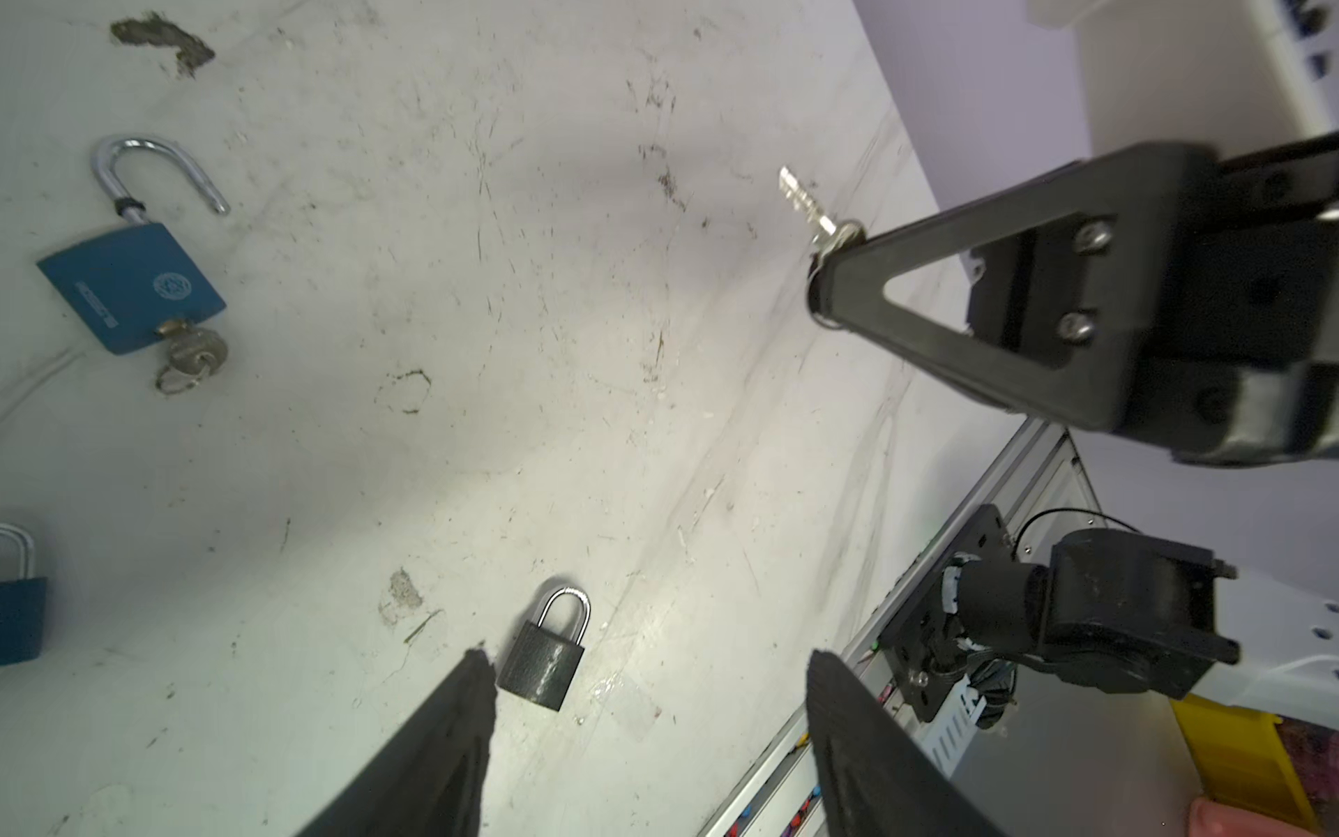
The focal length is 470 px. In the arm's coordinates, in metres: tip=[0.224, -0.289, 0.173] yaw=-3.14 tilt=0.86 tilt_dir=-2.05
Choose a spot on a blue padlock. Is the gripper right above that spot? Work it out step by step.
Blue padlock: pixel (127, 277)
Spot straight below the gripper: (497, 608)
Gap right in the picture ≈ -0.146 m
Gap up in the picture ≈ 0.116 m
Picture right, in the arm's axes = (cos(yaw), sin(yaw)) = (cos(-3.14), sin(-3.14)) = (-1.000, -0.002)
Picture up, in the arm's axes = (-sin(yaw), cos(yaw)) = (0.002, -1.000)
Move = gap right × picture right + gap up × picture up = -0.146 × (-1.000, -0.002) + 0.116 × (0.002, -1.000) = (0.146, -0.116) m
Target = tip + move = (0.224, -0.289) + (0.146, -0.116) = (0.370, -0.405) m
Length of the move = √(0.146² + (-0.116)²) = 0.186 m
Lined up (within 0.02 m)? 0.186 ≥ 0.02, so no
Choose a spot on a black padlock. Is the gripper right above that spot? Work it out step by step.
Black padlock: pixel (537, 675)
Spot straight below the gripper: (497, 608)
Gap right in the picture ≈ 0.018 m
Gap up in the picture ≈ -0.027 m
Picture right, in the arm's axes = (cos(yaw), sin(yaw)) = (cos(-3.14), sin(-3.14)) = (-1.000, -0.002)
Picture up, in the arm's axes = (-sin(yaw), cos(yaw)) = (0.002, -1.000)
Move = gap right × picture right + gap up × picture up = 0.018 × (-1.000, -0.002) + (-0.027) × (0.002, -1.000) = (-0.018, 0.027) m
Target = tip + move = (0.224, -0.289) + (-0.018, 0.027) = (0.206, -0.262) m
Length of the move = √((-0.018)² + 0.027²) = 0.032 m
Lined up (within 0.02 m)? 0.032 ≥ 0.02, so no
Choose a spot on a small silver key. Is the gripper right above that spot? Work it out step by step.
Small silver key: pixel (197, 350)
Spot straight below the gripper: (497, 608)
Gap right in the picture ≈ -0.124 m
Gap up in the picture ≈ 0.096 m
Picture right, in the arm's axes = (cos(yaw), sin(yaw)) = (cos(-3.14), sin(-3.14)) = (-1.000, -0.002)
Picture up, in the arm's axes = (-sin(yaw), cos(yaw)) = (0.002, -1.000)
Move = gap right × picture right + gap up × picture up = -0.124 × (-1.000, -0.002) + 0.096 × (0.002, -1.000) = (0.124, -0.096) m
Target = tip + move = (0.224, -0.289) + (0.124, -0.096) = (0.348, -0.385) m
Length of the move = √(0.124² + (-0.096)²) = 0.157 m
Lined up (within 0.02 m)? 0.157 ≥ 0.02, so no
